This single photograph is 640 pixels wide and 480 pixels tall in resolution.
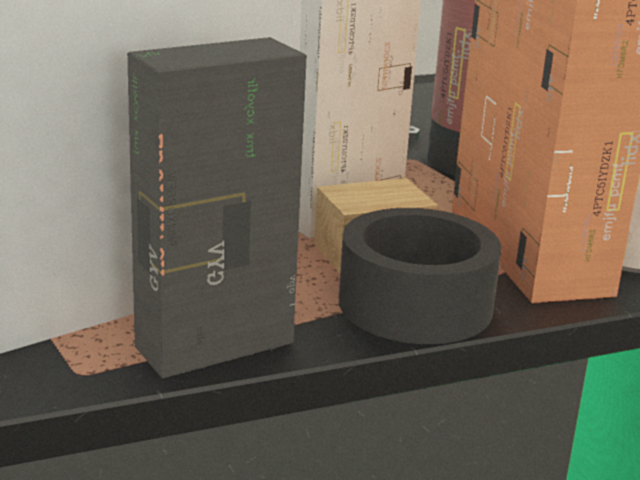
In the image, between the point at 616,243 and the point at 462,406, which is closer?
the point at 616,243

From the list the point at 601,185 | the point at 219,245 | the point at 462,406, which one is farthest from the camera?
the point at 462,406

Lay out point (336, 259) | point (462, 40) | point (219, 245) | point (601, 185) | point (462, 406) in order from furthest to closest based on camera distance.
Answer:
point (462, 406) → point (462, 40) → point (336, 259) → point (601, 185) → point (219, 245)

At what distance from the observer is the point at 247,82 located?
1.850 ft

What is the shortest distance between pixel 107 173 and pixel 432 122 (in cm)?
38.7

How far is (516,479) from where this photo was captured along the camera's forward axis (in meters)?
1.693

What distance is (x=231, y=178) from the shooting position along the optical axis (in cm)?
58.2

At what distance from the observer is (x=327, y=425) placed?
1.800 metres

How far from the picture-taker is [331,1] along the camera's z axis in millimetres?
722

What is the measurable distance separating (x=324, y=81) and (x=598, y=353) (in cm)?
26.2

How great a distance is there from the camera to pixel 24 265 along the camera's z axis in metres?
0.615

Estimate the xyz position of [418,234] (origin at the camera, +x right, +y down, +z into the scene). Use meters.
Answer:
(0.067, -0.004, 0.727)

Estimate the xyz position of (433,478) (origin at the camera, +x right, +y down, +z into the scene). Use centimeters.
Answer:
(17.8, 37.4, 168.4)

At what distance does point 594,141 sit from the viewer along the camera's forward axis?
675mm

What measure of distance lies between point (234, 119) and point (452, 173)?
39.2 cm

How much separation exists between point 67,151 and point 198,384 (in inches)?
5.94

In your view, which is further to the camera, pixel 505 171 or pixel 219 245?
pixel 505 171

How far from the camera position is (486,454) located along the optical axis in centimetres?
174.9

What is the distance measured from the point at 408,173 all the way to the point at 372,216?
21.6cm

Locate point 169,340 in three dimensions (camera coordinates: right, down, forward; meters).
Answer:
(-0.084, 0.056, 0.602)

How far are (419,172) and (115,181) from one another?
360 mm

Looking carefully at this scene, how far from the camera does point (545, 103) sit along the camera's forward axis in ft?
2.230
